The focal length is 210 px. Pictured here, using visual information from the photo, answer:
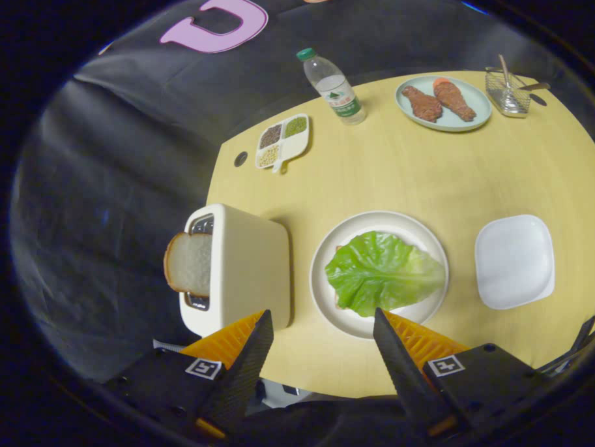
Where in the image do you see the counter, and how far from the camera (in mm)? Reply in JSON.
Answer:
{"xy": [427, 178], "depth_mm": 301}

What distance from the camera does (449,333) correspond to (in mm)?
206

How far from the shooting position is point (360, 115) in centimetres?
38.9

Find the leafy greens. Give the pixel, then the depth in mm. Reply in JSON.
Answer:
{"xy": [383, 272], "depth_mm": 277}

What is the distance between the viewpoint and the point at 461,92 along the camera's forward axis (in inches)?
10.78

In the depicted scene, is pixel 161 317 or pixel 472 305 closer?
pixel 472 305

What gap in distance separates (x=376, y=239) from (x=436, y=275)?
10.8 centimetres

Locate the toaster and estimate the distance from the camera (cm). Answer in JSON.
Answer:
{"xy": [248, 269], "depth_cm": 29.5}

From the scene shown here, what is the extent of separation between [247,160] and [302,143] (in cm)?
20.2

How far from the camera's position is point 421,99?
0.320 metres

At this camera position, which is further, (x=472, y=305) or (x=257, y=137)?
(x=257, y=137)

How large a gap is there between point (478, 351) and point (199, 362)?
0.121 m

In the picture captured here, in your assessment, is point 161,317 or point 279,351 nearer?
point 279,351

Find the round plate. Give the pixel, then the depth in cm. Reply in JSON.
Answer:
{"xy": [329, 250], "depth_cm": 34.0}

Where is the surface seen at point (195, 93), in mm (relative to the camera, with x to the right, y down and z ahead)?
(-363, -496, 526)

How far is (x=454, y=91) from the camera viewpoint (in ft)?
0.902

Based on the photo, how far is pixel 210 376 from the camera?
0.057 m

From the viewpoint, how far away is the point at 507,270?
0.183 metres

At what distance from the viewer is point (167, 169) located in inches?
26.03

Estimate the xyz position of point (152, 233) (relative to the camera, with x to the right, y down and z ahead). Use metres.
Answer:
(-0.517, 0.031, 0.631)

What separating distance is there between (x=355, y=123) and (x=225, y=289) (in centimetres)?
43.7
